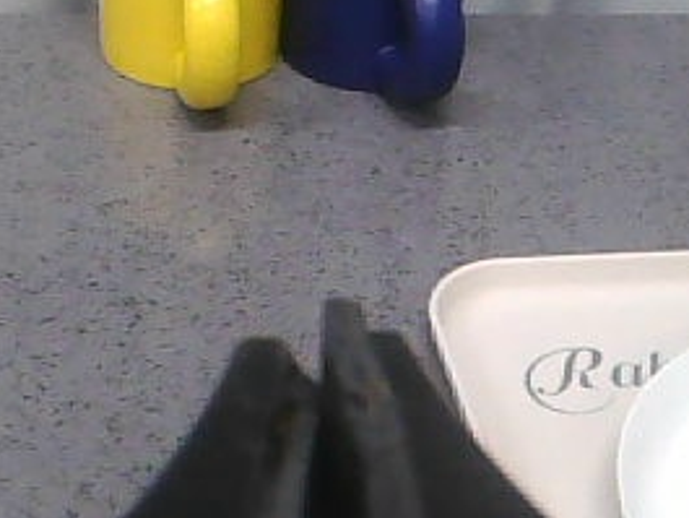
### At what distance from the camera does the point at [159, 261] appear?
Estimated at 0.474 meters.

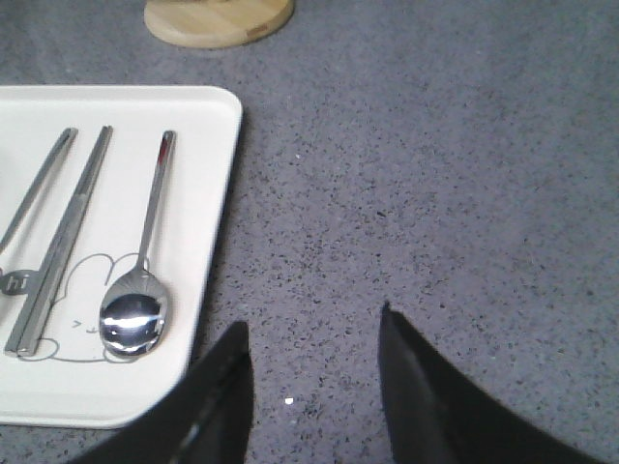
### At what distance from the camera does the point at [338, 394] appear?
Estimated at 0.238 meters.

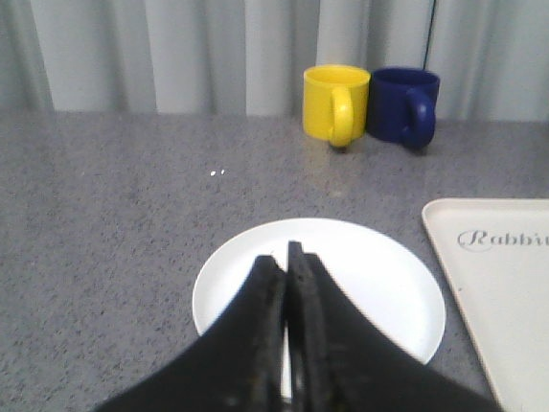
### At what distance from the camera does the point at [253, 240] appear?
Estimated at 0.419 meters.

